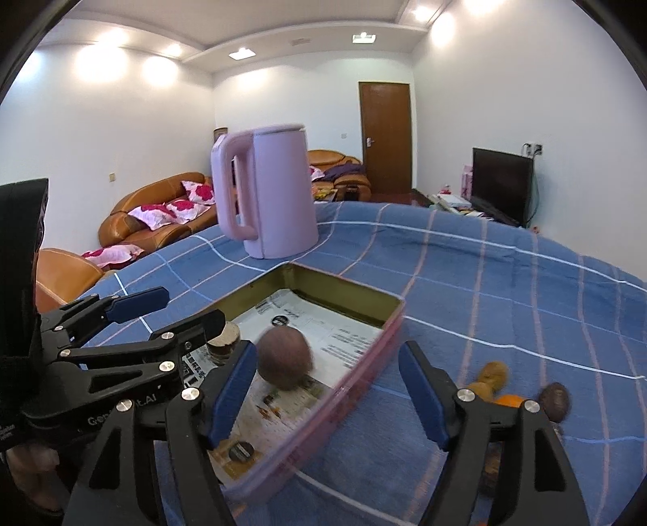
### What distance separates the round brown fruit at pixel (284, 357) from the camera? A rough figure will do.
Approximately 17 centimetres.

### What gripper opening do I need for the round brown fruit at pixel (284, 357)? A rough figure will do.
It measures about 5 centimetres.

